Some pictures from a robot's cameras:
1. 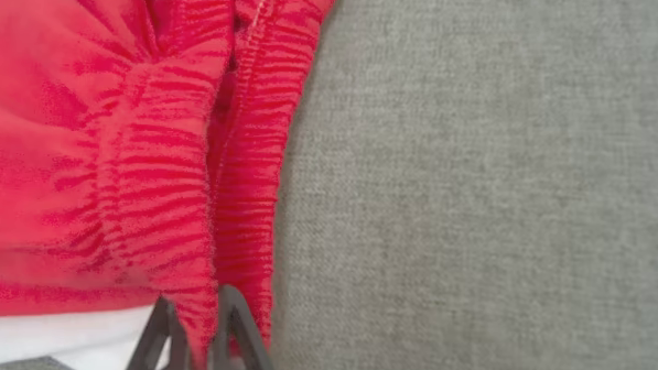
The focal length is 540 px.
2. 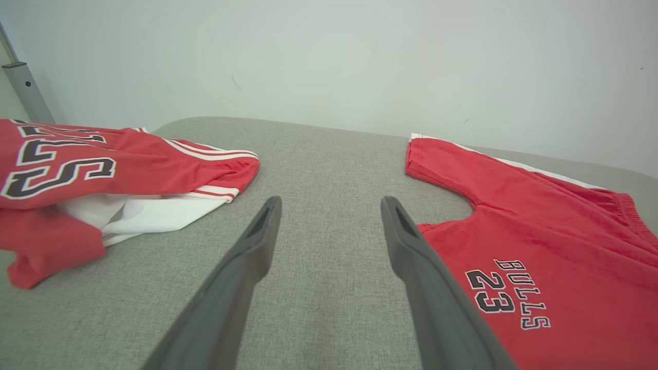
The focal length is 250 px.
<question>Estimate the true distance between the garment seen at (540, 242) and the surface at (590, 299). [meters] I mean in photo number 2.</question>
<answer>0.057 m.</answer>
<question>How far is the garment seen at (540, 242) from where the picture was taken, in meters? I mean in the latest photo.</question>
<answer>0.234 m.</answer>
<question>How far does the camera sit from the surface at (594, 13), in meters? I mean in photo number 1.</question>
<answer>0.144 m.</answer>
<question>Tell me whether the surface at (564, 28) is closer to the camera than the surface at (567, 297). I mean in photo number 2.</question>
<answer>No.</answer>
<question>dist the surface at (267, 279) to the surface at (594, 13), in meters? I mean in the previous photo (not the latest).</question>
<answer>0.099 m.</answer>
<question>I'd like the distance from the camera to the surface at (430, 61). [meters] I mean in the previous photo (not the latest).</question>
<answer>0.142 m.</answer>
